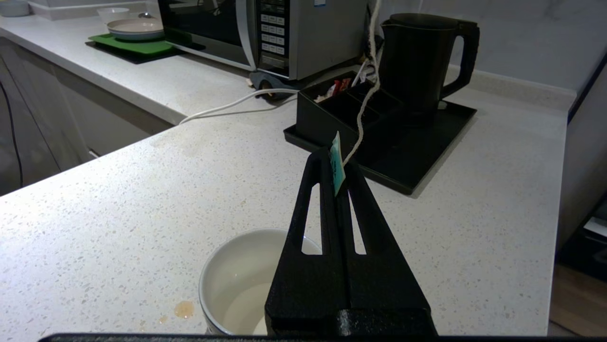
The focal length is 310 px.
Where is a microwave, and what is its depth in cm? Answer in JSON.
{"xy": [287, 38], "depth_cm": 64.9}
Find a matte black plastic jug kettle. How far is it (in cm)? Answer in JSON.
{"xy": [420, 34], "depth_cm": 50.5}
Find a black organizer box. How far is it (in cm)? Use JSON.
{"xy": [405, 140], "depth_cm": 54.5}
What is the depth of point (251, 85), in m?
0.724
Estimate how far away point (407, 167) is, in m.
0.476
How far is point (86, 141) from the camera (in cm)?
112.5
